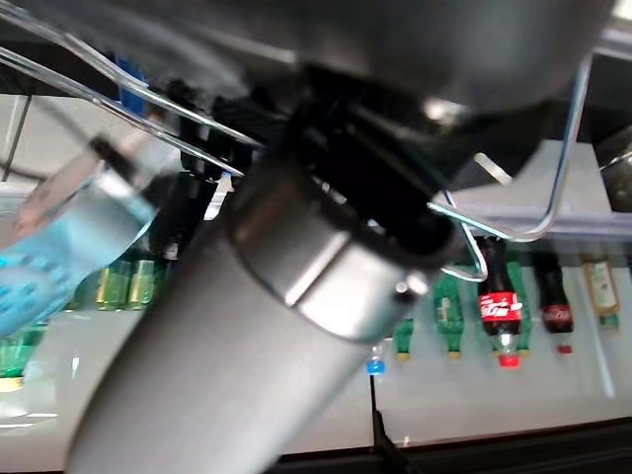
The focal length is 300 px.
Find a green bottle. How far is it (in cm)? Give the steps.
Pixel: (448, 313)
Edges: (437, 319), (461, 315)
Span in the image = sqrt((461 - 437)**2 + (319 - 315)**2) = 24 px
True span ~ 5.2 cm
Distance from the camera = focal length * true span / span in the image = 300 * 5.2 / 24 = 65.0 cm
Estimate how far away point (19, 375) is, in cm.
35.8
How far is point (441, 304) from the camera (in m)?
0.660
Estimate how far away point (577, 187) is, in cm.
84.7
